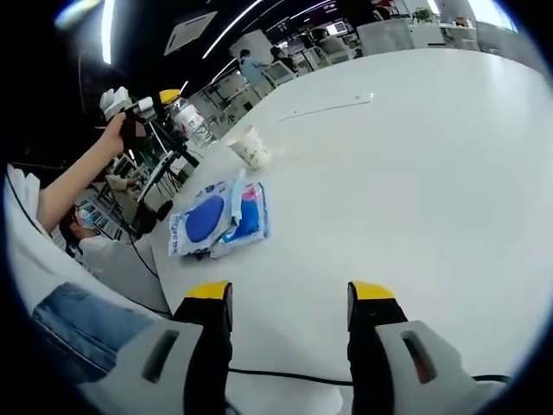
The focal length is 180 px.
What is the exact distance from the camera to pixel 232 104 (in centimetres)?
440.7

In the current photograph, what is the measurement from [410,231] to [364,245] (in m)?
0.049

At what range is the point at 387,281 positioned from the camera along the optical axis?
13.0 centimetres

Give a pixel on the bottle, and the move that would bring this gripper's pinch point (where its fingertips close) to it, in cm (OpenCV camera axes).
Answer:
(188, 119), offset (-21.7, -23.1, 19.3)

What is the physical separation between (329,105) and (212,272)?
45.5 cm

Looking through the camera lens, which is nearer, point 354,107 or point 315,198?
point 315,198

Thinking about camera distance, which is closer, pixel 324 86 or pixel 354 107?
pixel 354 107

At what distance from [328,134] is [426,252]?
27.0 centimetres

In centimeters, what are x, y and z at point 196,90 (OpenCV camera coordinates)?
(-269.8, -340.1, 430.2)

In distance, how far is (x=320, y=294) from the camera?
158mm

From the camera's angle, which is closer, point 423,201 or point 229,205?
point 423,201

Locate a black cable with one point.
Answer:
(276,375)

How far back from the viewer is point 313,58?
3138 mm

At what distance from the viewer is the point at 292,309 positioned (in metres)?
0.162

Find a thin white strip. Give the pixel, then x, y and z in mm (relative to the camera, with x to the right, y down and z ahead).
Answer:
(324,108), at (99, -238, 413)

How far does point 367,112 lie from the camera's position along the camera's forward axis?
30.1 centimetres

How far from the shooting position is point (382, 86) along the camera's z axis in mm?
342

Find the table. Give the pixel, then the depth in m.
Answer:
[415,173], 0.174 m

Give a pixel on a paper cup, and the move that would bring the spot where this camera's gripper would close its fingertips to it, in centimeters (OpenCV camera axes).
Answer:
(250,146), offset (-8.1, -16.6, 21.9)

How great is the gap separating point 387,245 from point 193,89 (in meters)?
6.088

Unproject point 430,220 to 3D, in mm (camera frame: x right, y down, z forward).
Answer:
(140, 17, 135)

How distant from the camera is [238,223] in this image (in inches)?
9.42
